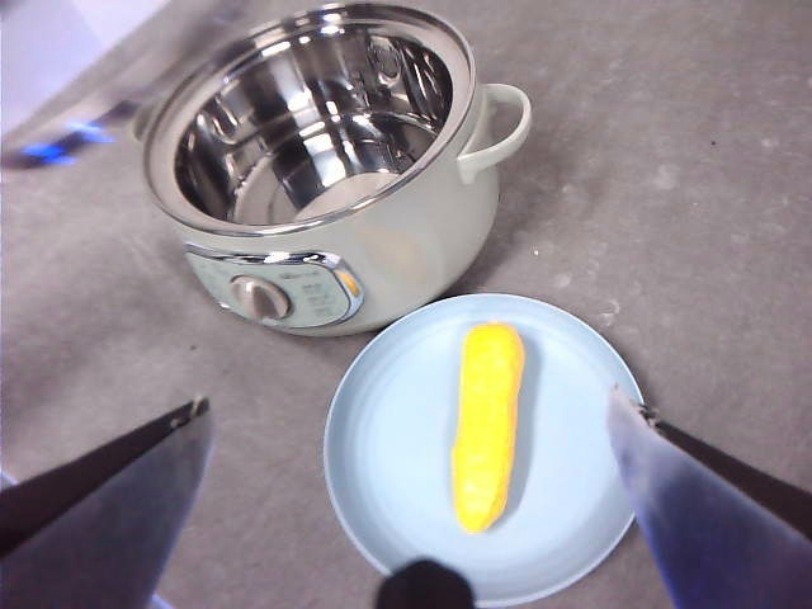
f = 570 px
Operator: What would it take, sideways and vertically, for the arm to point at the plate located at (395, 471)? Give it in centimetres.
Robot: 1.3 centimetres to the left and 16.4 centimetres down, roughly.
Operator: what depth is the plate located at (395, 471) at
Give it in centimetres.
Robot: The depth is 37.1 centimetres.
